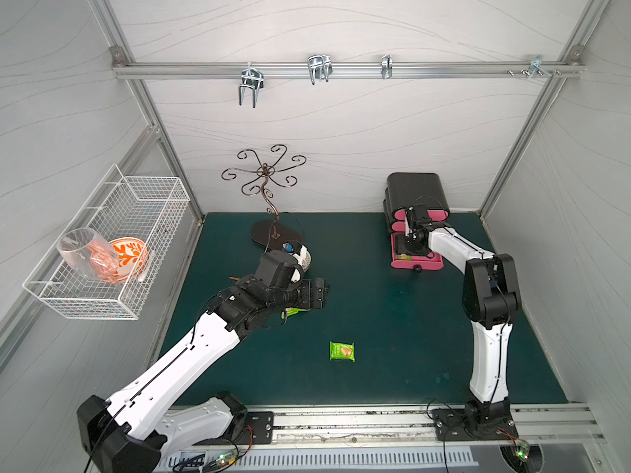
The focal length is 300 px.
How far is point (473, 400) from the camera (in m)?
0.680
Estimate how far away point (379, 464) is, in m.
0.712
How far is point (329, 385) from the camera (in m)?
0.827
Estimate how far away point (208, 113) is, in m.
0.947
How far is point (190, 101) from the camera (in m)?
0.925
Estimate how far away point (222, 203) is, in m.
1.229
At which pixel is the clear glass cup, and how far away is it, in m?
(99, 260), 0.567 m
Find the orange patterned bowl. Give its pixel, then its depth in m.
(119, 260), 0.678 m
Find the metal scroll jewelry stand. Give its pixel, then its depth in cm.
(265, 233), 114.5 cm
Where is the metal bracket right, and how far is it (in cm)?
(536, 67), 78.4 cm
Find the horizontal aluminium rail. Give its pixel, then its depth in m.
(121, 70), 0.788 m
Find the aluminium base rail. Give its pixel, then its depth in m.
(296, 425), 0.765 m
